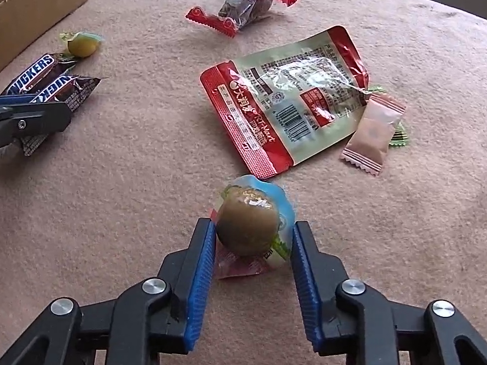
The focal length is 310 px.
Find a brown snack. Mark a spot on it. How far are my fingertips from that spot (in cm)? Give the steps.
Where the fingertips would meet: pixel (252, 234), depth ≈ 12.9 cm
Brown snack: pixel (248, 221), depth ≈ 11.1 cm
Forward = object depth - fingertip depth = 11.1 - 12.9 = -1.8 cm
Right of the fingertips ≈ -0.1 cm
Down from the fingertips ≈ -1.0 cm
Total distance = √(forward² + right² + down²) = √((-1.8)² + (-0.1)² + (-1.0)²) = 2.1 cm
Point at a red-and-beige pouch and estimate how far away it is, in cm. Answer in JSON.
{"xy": [284, 102], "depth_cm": 16.2}
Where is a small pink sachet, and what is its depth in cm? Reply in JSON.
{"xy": [367, 147], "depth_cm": 15.2}
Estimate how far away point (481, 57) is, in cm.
21.1
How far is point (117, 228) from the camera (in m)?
0.135
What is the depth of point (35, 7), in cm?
23.2
